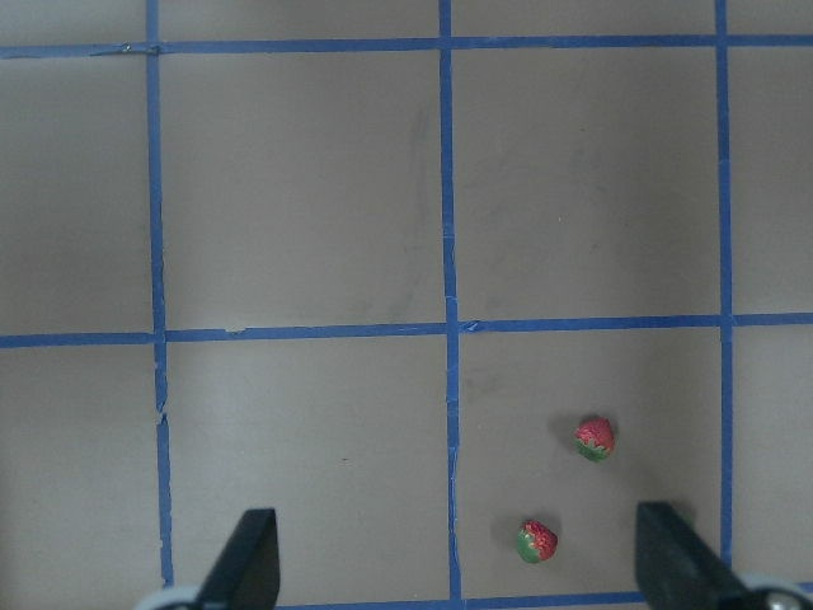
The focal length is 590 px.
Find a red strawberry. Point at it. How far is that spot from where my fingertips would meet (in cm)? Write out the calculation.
Where the fingertips would meet: at (453, 519), depth ≈ 16.0 cm
Red strawberry: at (593, 435), depth ≈ 48.2 cm
Forward = object depth − fingertip depth = 48.2 − 16.0 = 32.2 cm
Right of the fingertips ≈ 13.9 cm
Down from the fingertips ≈ 4.7 cm
Straight-line distance = √(forward² + right² + down²) = √(32.2² + 13.9² + 4.7²) = 35.4 cm
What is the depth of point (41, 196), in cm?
48.2
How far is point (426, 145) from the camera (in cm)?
49.3
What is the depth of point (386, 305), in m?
0.496
